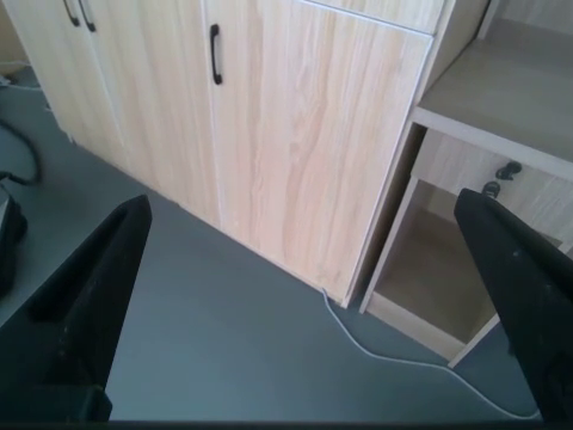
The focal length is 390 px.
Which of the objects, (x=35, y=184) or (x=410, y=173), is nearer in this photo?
(x=410, y=173)

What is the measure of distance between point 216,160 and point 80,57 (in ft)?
1.52

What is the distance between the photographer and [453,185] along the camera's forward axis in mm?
669

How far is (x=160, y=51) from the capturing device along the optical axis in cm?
82.7

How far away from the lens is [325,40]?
623mm

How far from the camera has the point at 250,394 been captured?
904 mm

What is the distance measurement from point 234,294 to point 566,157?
78.3 cm

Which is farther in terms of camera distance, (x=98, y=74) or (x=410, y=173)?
(x=98, y=74)

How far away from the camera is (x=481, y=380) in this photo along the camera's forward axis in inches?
38.13

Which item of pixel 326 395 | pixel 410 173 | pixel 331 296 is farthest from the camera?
pixel 331 296

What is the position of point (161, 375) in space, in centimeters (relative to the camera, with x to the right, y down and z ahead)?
(-30.0, 38.7, 91.3)

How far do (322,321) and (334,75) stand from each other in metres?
0.64

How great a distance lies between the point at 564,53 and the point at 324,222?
0.54 metres

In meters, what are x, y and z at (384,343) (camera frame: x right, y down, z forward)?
(0.251, 0.331, 1.009)

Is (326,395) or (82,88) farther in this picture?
(82,88)

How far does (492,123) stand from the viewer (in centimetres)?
59.7

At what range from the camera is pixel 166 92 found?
89.2cm

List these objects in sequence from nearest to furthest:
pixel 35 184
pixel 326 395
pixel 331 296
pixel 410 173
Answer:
1. pixel 410 173
2. pixel 326 395
3. pixel 331 296
4. pixel 35 184

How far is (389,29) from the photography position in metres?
0.57

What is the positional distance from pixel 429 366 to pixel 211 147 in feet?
2.48

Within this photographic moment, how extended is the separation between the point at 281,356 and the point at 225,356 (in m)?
0.14

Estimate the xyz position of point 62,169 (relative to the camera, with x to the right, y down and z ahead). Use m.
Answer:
(-0.752, -0.153, 1.271)

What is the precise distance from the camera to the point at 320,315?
1040mm
